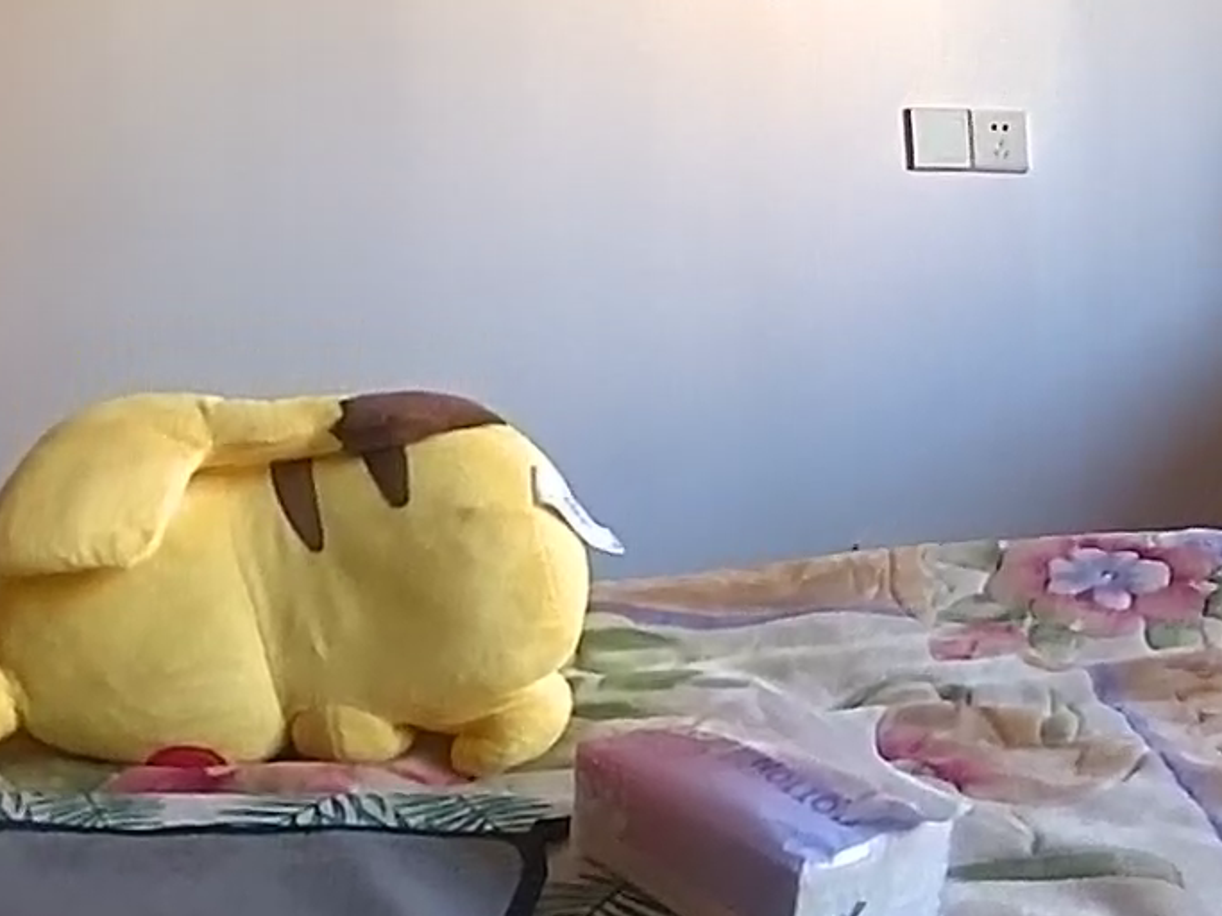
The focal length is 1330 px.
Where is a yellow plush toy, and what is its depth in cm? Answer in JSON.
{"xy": [339, 576], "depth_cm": 77.2}
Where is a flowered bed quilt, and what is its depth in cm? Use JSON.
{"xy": [1185, 836], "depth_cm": 59.3}
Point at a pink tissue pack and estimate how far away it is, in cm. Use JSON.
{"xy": [797, 859], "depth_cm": 46.8}
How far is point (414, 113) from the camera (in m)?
1.659
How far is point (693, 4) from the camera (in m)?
1.568
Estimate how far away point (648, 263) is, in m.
1.676
